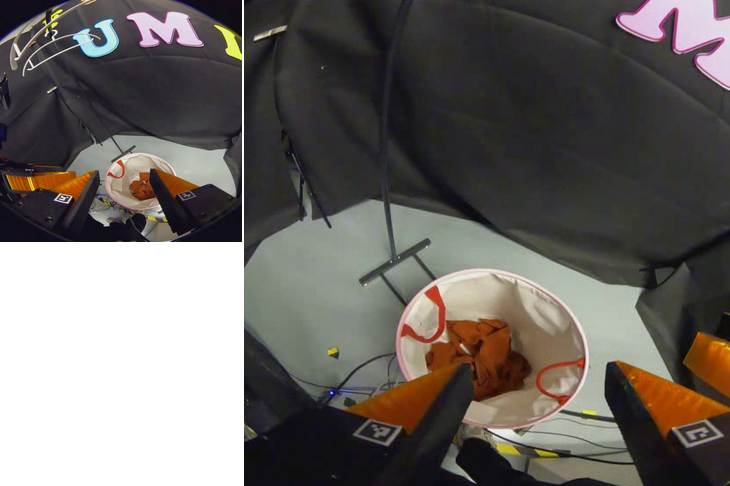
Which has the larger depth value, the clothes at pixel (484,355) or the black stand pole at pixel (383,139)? The clothes
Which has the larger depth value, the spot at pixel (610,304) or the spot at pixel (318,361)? The spot at pixel (610,304)
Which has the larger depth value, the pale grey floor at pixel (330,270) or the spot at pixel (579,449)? The pale grey floor at pixel (330,270)
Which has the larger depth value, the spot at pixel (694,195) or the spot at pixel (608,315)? The spot at pixel (608,315)
